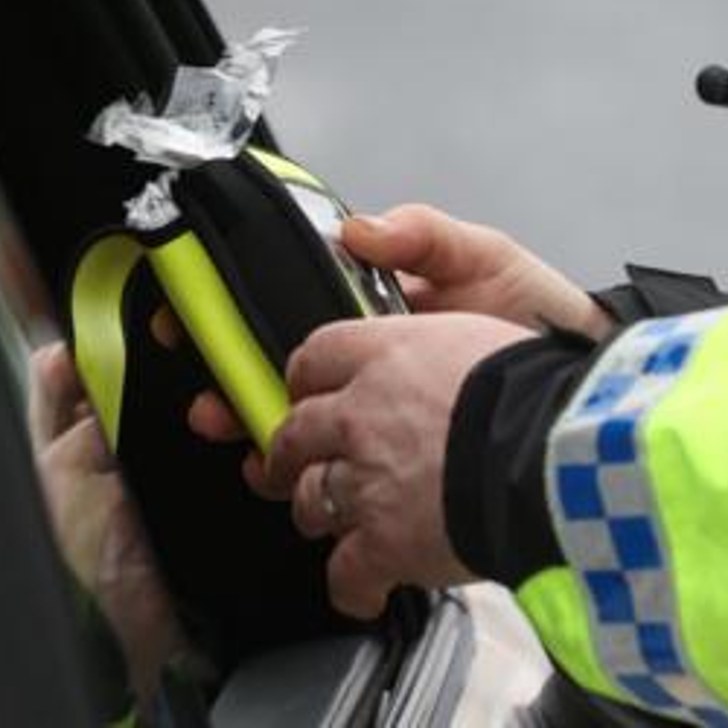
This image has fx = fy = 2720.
> Which is closest to the camera between the crinkled plastic packaging at x=193, y=120 and the black sleeve cuff at x=508, y=455?
The black sleeve cuff is nearer the lens.
> Length of the straight line joining the black sleeve cuff at x=508, y=455 and the crinkled plastic packaging at x=193, y=120, in m?
Somewhere around 0.252 meters.
> I'd like the real length of the black sleeve cuff at x=508, y=455, please. Give it in m.
My estimate is 0.092 meters.
